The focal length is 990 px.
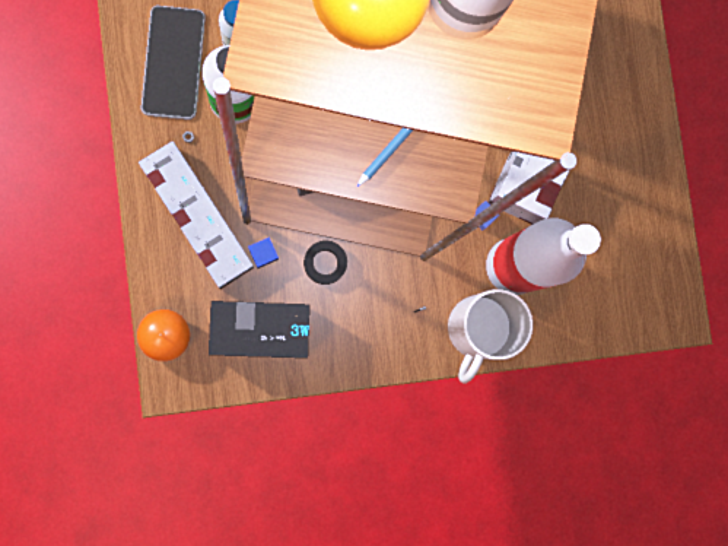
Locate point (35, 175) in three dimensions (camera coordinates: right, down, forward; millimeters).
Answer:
(-668, -197, 2014)

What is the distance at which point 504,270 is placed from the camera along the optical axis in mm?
1220

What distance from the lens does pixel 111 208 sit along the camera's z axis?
2.023 metres

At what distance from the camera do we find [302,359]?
1.277 m

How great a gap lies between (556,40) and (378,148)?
330mm

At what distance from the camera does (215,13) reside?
130.4cm

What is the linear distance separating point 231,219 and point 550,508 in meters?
1.100

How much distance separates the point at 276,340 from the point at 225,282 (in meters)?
0.103

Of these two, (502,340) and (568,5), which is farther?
(502,340)

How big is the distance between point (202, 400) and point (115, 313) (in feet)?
2.643

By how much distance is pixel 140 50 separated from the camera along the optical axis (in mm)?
1291

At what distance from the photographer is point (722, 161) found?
214.9 cm

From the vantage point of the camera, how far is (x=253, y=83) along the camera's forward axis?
649mm

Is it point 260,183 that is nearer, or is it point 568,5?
point 568,5

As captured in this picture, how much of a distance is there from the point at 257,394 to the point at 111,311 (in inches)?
32.71

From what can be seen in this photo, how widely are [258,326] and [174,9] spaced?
434mm

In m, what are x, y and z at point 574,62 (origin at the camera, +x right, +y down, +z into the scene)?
(0.142, -0.142, 0.670)

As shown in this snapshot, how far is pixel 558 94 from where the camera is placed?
0.667 metres

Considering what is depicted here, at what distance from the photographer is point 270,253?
49.36 inches

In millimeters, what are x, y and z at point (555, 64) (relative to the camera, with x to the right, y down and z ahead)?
(129, -140, 669)
